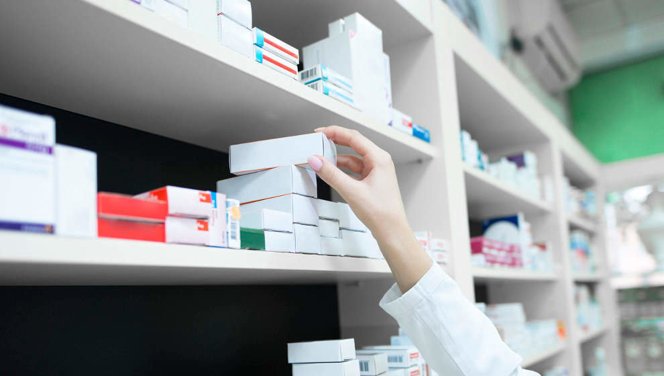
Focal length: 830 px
lens-to-blue and white package at (325, 76) distance ... 1147 millimetres
